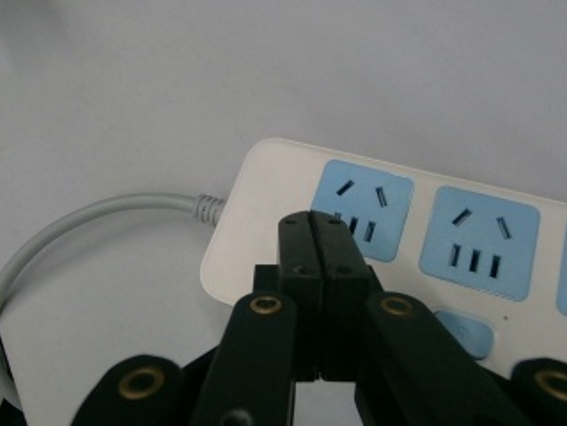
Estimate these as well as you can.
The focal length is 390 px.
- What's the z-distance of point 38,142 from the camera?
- roughly 8.6 in
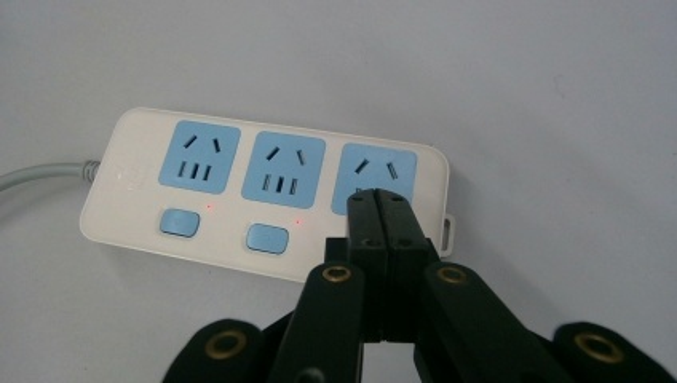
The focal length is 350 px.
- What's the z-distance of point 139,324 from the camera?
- roughly 6.9 in
